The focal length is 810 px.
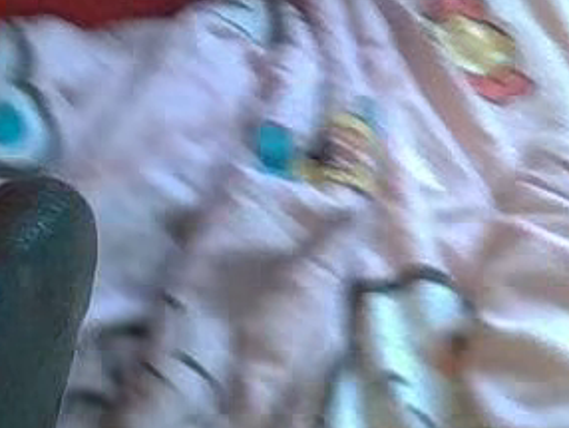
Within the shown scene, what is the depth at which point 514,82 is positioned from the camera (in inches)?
22.75

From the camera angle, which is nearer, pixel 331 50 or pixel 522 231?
pixel 522 231

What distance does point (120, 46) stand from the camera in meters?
0.476

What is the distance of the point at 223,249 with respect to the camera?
1.235ft

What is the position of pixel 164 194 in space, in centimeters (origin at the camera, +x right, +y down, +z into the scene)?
(-5.8, -1.0, 38.6)

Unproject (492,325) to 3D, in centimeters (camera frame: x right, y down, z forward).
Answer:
(10.0, 5.3, 38.4)

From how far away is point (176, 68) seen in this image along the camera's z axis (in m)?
0.454

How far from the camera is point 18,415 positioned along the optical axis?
78 mm

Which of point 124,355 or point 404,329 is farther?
point 404,329

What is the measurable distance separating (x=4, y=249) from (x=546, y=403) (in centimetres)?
30.9

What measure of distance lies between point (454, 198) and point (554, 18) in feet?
0.836

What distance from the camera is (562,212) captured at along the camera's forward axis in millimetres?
432

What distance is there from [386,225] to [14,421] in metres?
0.373

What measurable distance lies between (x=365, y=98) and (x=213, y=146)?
0.426ft

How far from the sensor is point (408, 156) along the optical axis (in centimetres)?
48.0

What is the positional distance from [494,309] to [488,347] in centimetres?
2.3

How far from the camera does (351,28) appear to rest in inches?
22.64

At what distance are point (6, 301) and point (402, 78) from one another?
0.494m

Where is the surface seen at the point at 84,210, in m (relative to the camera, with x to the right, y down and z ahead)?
(-0.025, -0.001, 0.102)

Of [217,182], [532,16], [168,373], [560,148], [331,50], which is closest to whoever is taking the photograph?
[168,373]

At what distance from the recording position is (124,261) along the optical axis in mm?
366

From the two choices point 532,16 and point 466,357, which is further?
point 532,16

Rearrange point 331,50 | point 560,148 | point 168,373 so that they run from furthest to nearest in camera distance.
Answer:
point 331,50 > point 560,148 > point 168,373
